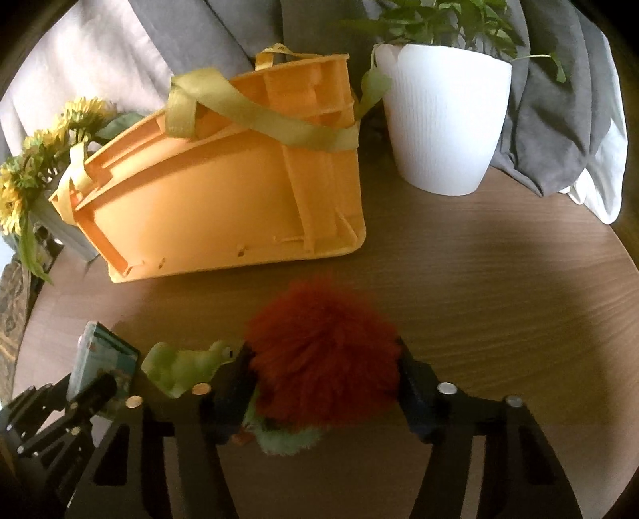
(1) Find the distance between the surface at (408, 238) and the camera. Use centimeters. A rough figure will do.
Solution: 20 centimeters
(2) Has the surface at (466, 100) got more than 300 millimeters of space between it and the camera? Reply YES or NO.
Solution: NO
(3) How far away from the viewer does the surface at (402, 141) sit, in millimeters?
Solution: 211 millimeters
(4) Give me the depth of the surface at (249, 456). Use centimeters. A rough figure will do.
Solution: 11 centimeters
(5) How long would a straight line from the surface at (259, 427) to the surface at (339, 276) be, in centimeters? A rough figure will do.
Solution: 12 centimeters
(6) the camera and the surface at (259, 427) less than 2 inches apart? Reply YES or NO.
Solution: NO
